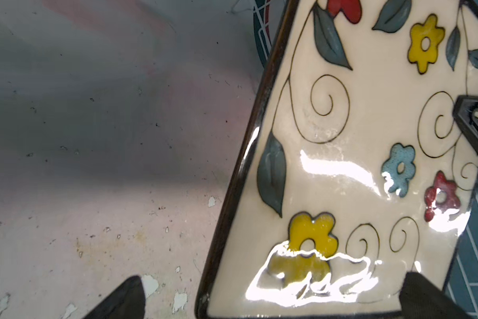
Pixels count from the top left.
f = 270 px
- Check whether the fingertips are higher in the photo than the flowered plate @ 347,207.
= no
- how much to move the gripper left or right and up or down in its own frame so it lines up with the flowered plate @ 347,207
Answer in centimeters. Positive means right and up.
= [+4.2, -2.1]
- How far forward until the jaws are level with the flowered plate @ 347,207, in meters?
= 0.055
